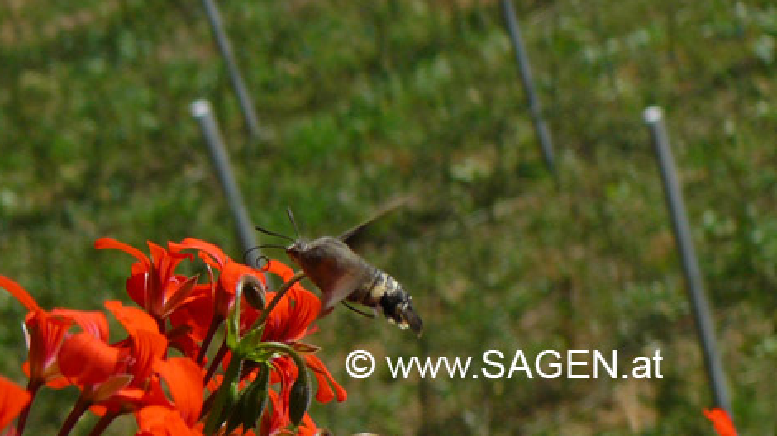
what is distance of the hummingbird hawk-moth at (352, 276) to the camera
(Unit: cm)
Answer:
59.2 centimetres
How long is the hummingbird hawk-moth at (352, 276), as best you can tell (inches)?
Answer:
2.1 inches
